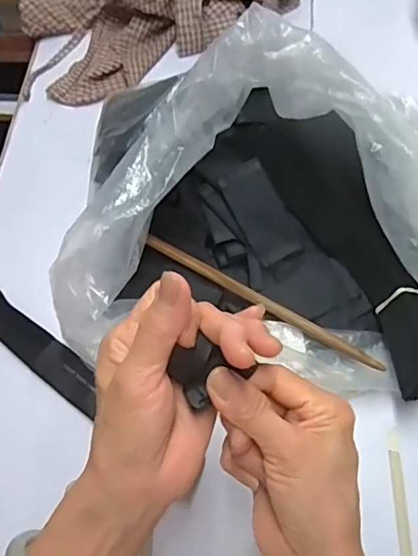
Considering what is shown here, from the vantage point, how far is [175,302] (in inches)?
9.90

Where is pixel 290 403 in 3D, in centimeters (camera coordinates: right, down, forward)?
(4.5, 7.0, 28.2)

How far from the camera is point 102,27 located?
0.778m

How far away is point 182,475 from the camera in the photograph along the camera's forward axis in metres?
0.271

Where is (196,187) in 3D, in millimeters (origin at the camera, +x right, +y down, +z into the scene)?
(-11, -94, 556)

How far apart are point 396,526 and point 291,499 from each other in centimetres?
24.6

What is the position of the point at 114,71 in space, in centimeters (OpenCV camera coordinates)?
(-12.3, -27.5, 72.8)

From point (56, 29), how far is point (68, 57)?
0.166ft

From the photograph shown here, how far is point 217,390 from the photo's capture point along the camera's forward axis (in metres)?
0.273

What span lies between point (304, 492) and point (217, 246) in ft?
1.089

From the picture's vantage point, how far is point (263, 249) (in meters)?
0.532

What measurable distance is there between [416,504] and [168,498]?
0.914ft

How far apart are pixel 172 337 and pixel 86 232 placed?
0.782 feet

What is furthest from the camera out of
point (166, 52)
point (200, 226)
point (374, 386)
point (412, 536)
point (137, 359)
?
point (166, 52)

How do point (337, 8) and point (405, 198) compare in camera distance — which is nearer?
point (405, 198)

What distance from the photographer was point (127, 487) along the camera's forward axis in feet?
0.843

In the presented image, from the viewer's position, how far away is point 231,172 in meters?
0.544

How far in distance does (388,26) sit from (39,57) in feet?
1.623

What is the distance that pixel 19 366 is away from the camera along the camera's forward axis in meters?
0.543

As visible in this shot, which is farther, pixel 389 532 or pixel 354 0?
pixel 354 0

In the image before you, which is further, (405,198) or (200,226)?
(200,226)

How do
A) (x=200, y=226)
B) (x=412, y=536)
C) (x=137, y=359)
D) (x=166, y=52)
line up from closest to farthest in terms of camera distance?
(x=137, y=359)
(x=412, y=536)
(x=200, y=226)
(x=166, y=52)

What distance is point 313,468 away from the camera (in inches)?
10.09
